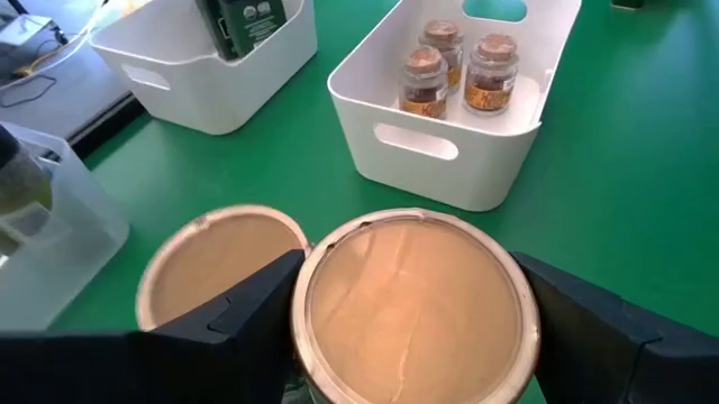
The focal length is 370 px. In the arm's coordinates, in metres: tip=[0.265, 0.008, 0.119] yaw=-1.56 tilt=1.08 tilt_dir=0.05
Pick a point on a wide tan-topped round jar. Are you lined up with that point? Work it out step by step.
Wide tan-topped round jar: at (410, 293)
Going straight down, the gripper lands at: (396, 269)
Error right in the picture ~ 0.003 m
Error up in the picture ~ -0.017 m
Picture right, in the arm's axes = (cos(yaw), sin(yaw)) = (cos(-1.56), sin(-1.56)) = (0.011, -1.000)
Picture up, in the arm's axes = (-sin(yaw), cos(yaw)) = (1.000, 0.011)
Move = error right * picture right + error up * picture up = 0.003 * (0.011, -1.000) + (-0.017) * (1.000, 0.011) = (-0.017, -0.003) m
Target = tip + move = (0.265, 0.008) + (-0.017, -0.003) = (0.248, 0.005) m
Length of the move = sqrt((-0.017)**2 + (-0.003)**2) = 0.017 m
Lined up (within 0.02 m)? 0.017 < 0.02, so yes
